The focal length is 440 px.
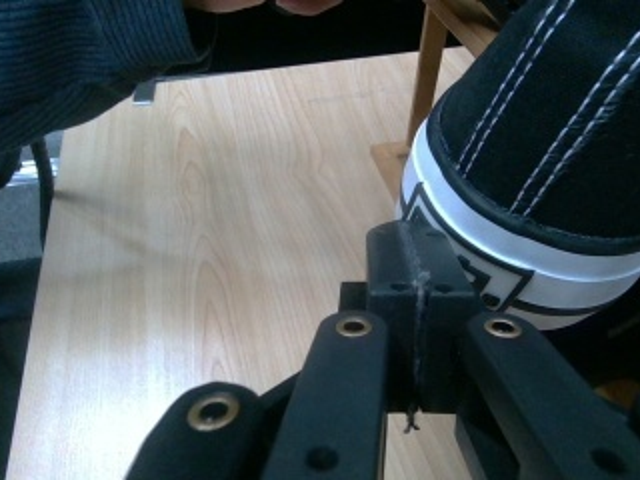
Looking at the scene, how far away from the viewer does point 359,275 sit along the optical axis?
35.6 cm

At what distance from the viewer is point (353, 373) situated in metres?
0.07

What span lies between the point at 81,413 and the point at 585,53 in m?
0.33

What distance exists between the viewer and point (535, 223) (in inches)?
5.26

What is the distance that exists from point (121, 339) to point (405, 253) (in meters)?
0.28

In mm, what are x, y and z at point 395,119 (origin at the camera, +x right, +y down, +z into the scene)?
(86, -137, 487)

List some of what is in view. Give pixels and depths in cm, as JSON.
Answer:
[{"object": "rack leg", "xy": [427, 69], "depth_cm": 37.3}]

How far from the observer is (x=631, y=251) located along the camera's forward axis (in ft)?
0.43

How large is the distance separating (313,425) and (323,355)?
1.5cm

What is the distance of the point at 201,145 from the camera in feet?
1.51

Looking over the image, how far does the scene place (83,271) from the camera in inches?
14.36

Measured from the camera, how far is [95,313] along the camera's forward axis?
340mm

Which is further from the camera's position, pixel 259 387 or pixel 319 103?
pixel 319 103

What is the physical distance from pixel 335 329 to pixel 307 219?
0.32m

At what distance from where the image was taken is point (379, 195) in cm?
41.3

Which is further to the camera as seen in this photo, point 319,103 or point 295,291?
point 319,103

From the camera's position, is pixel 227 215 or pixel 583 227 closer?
pixel 583 227

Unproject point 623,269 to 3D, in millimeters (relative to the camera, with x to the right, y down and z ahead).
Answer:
(99, 10, 134)
